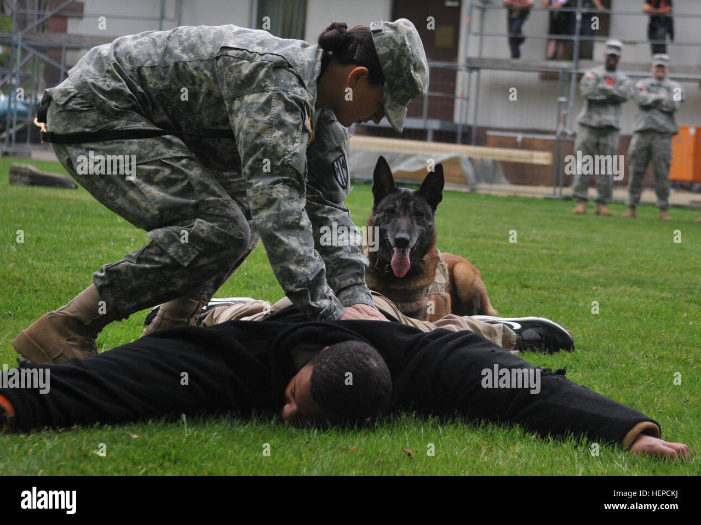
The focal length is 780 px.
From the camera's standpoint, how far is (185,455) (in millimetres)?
2476

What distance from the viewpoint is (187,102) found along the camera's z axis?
11.2ft

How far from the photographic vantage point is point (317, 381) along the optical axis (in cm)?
272

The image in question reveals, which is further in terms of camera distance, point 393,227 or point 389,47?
point 393,227

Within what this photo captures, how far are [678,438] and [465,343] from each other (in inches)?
35.5

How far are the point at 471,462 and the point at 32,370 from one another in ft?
5.05

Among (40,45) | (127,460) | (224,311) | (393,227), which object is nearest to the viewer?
(127,460)

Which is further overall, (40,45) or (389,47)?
(40,45)

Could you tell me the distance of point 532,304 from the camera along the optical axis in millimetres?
6018

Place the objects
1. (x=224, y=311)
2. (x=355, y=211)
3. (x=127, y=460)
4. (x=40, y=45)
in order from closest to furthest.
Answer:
(x=127, y=460), (x=224, y=311), (x=355, y=211), (x=40, y=45)

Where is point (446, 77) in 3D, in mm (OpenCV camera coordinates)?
(2623, -5073, 21332)

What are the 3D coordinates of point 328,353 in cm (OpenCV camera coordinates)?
(-8, 32, 276)

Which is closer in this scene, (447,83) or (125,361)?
(125,361)

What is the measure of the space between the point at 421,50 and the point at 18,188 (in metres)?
8.35

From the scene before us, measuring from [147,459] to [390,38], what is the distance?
193 cm

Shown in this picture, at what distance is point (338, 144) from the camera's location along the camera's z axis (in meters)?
3.86

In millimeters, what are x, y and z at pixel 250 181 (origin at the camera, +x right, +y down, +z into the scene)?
(-394, -319, 3050)

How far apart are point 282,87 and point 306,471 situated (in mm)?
1478

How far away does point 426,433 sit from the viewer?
9.52 ft

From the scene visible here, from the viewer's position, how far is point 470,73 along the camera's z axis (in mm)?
20020

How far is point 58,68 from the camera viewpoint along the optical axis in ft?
68.2

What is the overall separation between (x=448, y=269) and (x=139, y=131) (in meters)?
3.10

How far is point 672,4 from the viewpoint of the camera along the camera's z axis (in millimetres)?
20356
